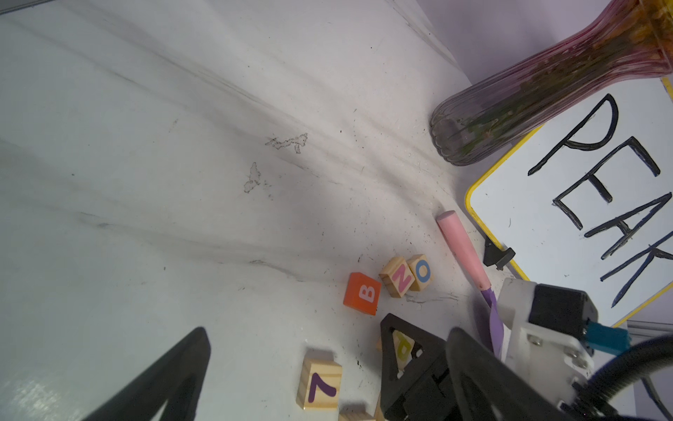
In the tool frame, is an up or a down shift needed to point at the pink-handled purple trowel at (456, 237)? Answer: Down.
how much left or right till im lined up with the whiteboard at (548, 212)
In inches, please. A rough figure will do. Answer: 12 inches to the right.
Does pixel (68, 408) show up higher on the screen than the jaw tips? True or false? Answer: False.
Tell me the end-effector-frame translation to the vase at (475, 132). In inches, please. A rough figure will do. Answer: Move 8 inches to the right, 1 inch up and 11 inches forward.
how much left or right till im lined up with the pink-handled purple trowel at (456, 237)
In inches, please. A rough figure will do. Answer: 6 inches to the right.
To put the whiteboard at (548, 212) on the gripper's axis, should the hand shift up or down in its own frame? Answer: Down.
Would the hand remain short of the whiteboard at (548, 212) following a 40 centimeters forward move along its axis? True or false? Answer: False.
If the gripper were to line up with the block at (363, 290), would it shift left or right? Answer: Right.
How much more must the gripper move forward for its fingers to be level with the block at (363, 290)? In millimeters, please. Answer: 104 millimeters.
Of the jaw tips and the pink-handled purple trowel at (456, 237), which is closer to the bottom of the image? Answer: The jaw tips are nearer the bottom of the image than the pink-handled purple trowel at (456, 237).
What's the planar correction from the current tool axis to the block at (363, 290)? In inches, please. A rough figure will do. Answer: 1 inch to the right / 3 inches down.
